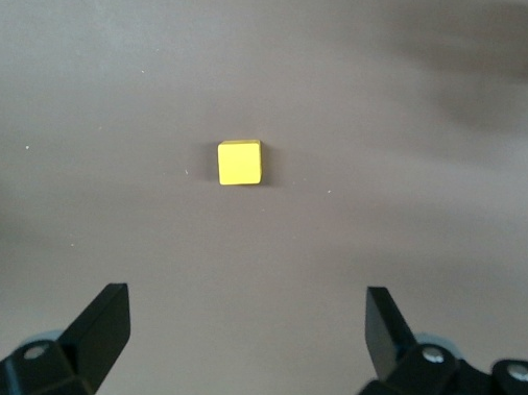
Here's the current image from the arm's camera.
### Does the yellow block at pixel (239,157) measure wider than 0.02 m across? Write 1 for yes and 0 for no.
1

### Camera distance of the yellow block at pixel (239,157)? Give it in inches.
19.2 in

